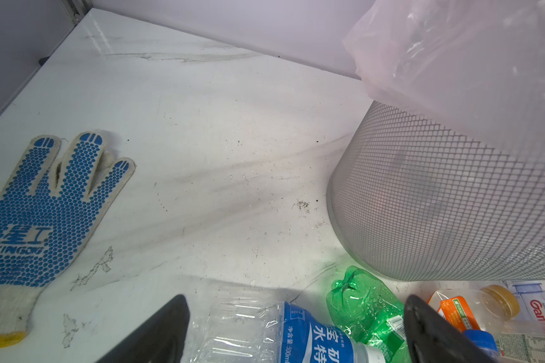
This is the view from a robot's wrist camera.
A vertical line sweeps across the photo from right to left. Which does it reach last, the crushed green bottle at x=366, y=309 or the dotted glove at x=55, y=202?
1: the crushed green bottle
2: the dotted glove
2
Which would survive longer if the image were gradually cropped from the right: the dotted glove at x=55, y=202 or the crushed green bottle at x=366, y=309?
1: the dotted glove
2: the crushed green bottle
1
